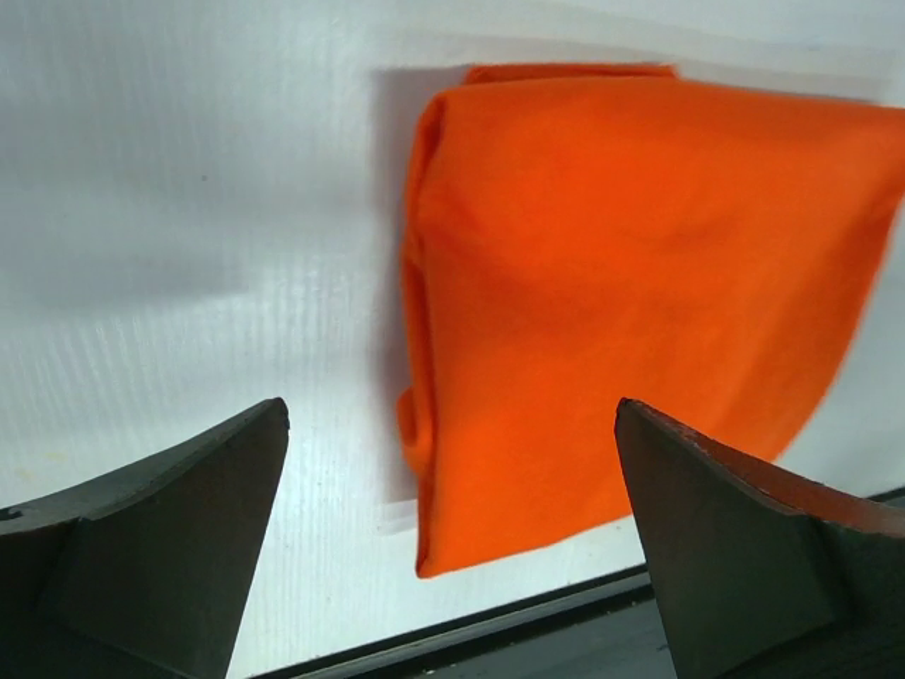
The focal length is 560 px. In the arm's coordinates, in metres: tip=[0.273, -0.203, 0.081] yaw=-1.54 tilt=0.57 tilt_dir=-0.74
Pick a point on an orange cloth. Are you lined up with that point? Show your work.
Orange cloth: at (661, 239)
Where the gripper would land: (375, 316)
Offset right in the image ≈ 0.114 m
Offset up in the image ≈ 0.020 m
Image right, in the arm's axes = (cos(yaw), sin(yaw)) = (cos(-1.54), sin(-1.54)) = (0.031, -1.000)
Image up, in the arm's axes = (-sin(yaw), cos(yaw)) = (1.000, 0.031)
Move = offset right × image right + offset up × image up = 0.114 × (0.031, -1.000) + 0.020 × (1.000, 0.031) = (0.024, -0.113) m
New position = tip + move = (0.273, -0.203) + (0.024, -0.113) = (0.297, -0.316) m
Distance to move = √(0.024² + (-0.113)²) = 0.116 m
Lined up (within 0.02 m)? 0.116 ≥ 0.02, so no
